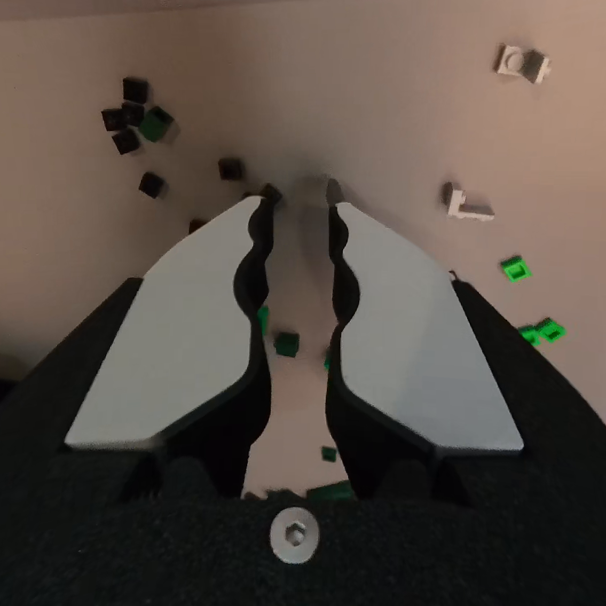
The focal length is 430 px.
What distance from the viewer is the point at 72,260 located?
214 mm

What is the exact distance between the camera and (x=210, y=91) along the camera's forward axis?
0.484ft

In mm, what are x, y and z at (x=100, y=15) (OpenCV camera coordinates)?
(-73, -104, 138)

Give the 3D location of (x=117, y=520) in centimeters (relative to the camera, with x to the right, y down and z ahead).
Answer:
(-2.2, 2.4, 5.5)

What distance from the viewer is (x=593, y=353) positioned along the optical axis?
0.602 feet

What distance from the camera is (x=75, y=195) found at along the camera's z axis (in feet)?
0.620

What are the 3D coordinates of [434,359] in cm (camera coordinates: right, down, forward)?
(2.3, 0.9, 7.9)

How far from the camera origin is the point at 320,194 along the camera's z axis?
164mm

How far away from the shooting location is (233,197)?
0.173 metres

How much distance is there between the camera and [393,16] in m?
0.122

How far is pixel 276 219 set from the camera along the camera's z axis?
0.176 meters

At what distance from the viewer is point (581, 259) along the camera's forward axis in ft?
0.522
